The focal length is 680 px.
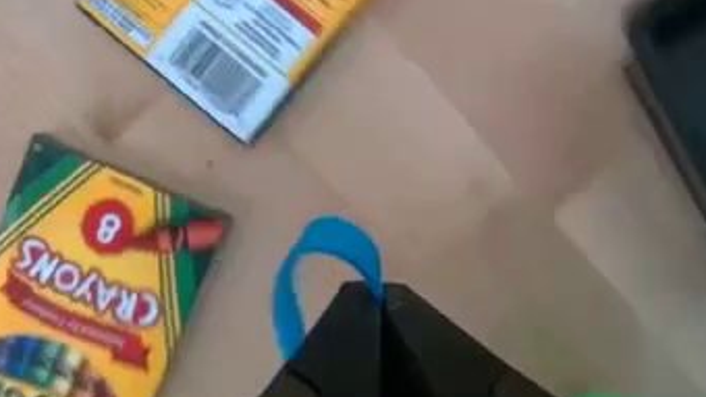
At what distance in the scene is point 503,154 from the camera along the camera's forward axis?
0.22 metres

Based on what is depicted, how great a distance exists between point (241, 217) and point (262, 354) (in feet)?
0.16

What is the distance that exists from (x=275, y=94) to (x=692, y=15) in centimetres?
13.3

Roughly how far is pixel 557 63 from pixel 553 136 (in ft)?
0.08

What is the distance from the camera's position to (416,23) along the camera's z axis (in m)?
0.22

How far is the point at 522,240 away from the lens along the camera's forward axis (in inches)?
8.84

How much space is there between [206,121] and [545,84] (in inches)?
4.41

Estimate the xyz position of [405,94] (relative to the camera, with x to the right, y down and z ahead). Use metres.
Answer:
(0.017, -0.034, 0.223)

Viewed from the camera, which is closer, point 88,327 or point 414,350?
point 414,350

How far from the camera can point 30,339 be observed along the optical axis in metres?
0.22

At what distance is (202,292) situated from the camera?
0.749ft

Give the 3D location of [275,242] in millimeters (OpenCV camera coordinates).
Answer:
(-27, 15, 227)

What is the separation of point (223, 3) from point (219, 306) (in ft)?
0.33

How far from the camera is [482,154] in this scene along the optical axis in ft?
0.73

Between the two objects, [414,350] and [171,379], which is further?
[171,379]

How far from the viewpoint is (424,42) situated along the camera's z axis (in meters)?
0.22

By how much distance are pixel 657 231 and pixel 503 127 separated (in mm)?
60

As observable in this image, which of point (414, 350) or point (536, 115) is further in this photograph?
point (536, 115)

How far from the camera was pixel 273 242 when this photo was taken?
22.7 centimetres

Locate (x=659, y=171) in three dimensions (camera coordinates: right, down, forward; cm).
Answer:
(9.8, -0.9, 22.2)

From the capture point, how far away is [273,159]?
0.740 feet
